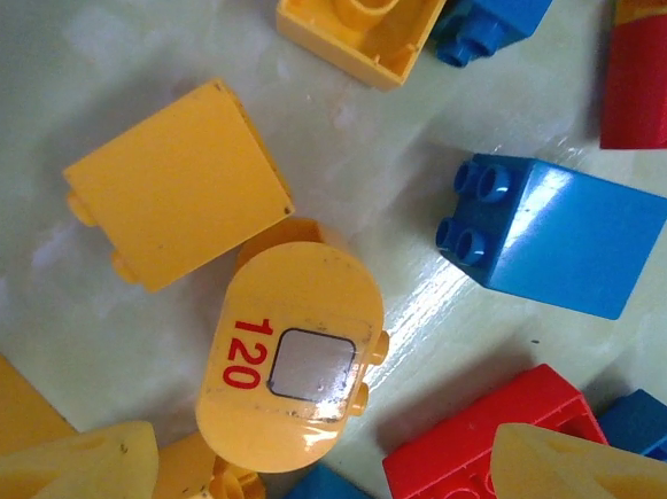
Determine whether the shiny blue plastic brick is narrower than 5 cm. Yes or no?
Yes.
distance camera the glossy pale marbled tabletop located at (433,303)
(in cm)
Around 14.3 cm.
